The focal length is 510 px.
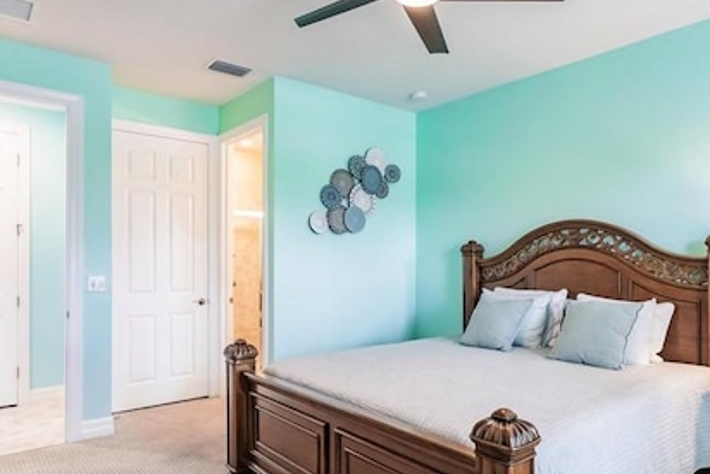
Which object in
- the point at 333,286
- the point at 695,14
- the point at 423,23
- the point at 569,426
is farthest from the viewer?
the point at 333,286

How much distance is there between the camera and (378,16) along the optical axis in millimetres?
3073

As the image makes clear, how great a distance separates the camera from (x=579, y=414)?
1879 mm

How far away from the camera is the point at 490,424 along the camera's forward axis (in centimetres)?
154

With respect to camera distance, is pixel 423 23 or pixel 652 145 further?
pixel 652 145

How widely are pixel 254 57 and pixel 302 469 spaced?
2761 mm

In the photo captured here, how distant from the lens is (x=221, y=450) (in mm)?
3510

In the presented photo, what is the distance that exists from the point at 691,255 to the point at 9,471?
14.4 feet

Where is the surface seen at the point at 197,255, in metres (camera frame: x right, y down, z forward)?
(-1.45, 0.19, 4.85)

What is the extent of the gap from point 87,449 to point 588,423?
3.29m

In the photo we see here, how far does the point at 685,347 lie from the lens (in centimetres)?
293

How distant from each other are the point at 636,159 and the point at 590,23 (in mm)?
944

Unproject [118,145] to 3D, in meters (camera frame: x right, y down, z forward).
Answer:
(-1.97, -0.75, 4.46)

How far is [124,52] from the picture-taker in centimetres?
371

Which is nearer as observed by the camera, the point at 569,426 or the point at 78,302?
the point at 569,426

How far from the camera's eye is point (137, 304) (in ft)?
14.8

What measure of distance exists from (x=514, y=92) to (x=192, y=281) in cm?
328

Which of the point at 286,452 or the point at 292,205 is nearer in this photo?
the point at 286,452

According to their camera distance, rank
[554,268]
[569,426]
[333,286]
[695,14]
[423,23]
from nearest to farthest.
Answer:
[569,426], [423,23], [695,14], [554,268], [333,286]

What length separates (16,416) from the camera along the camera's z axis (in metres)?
4.35

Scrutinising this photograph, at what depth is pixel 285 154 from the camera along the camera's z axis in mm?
4150

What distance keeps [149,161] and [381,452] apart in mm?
3556

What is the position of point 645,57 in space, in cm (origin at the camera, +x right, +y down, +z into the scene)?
(192, -118, 333)
